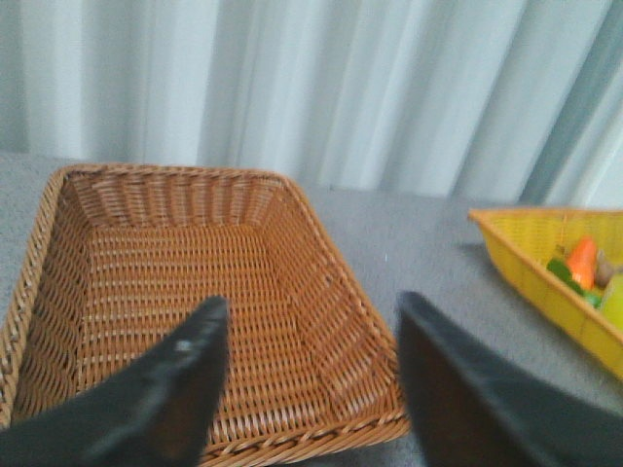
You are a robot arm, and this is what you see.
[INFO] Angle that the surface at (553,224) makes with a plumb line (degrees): 16
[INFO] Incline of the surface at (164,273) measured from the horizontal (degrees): 2
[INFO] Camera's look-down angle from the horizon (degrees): 30
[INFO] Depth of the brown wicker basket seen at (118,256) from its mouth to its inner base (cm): 5
